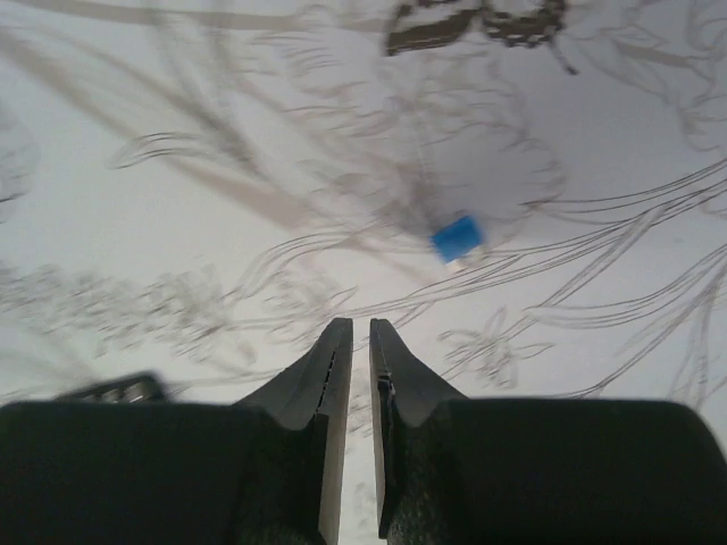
- Estimate how far from the lens the spot at (x=684, y=119) is. No need to be exact. Don't use digits.
- Fifteen centimetres.
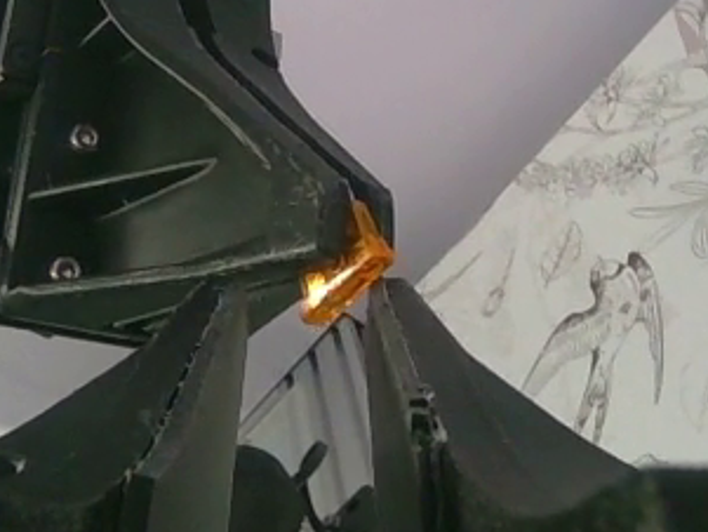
- Estimate how far from the lens the spot at (x=177, y=234) is. No need to be exact. Don't use digits.
- Seventeen centimetres.
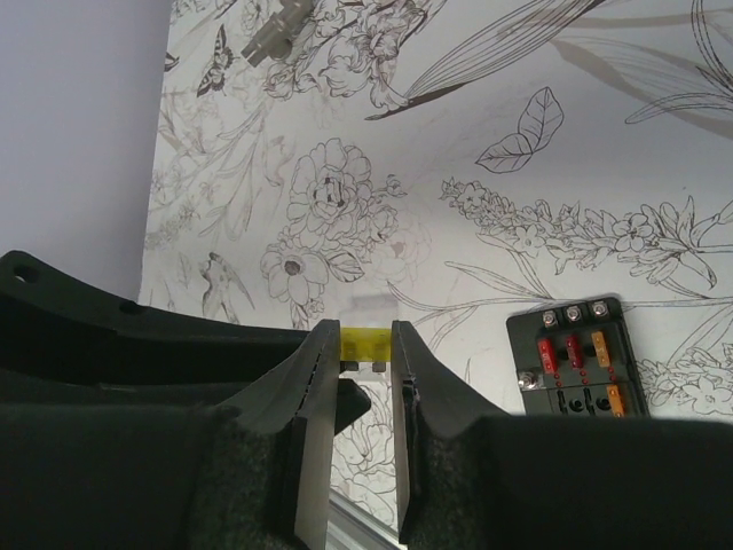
- Estimate how far from the lens the spot at (x=513, y=301) is. No need to be exact. Don't use digits.
- Thirty centimetres.
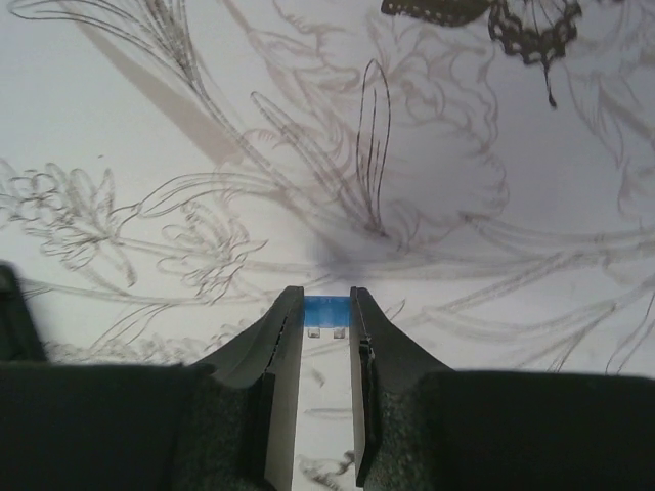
- Estimate how far from the lens the spot at (x=512, y=123) is. No need to be exact. Don't use digits.
- Fourteen centimetres.
